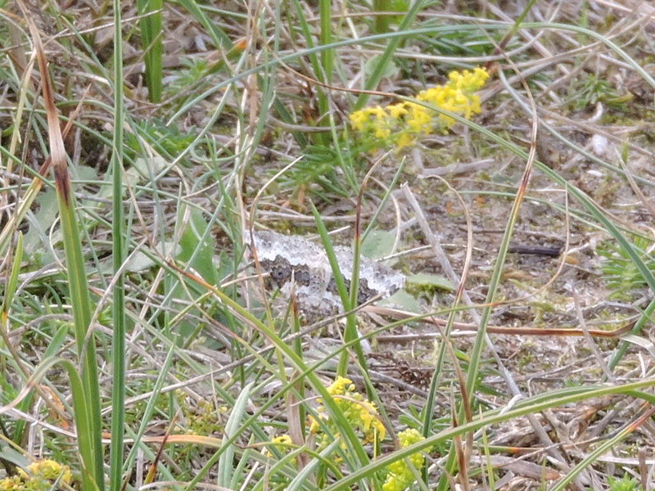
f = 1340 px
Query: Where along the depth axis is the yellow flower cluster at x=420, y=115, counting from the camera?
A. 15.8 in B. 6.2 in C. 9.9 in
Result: C
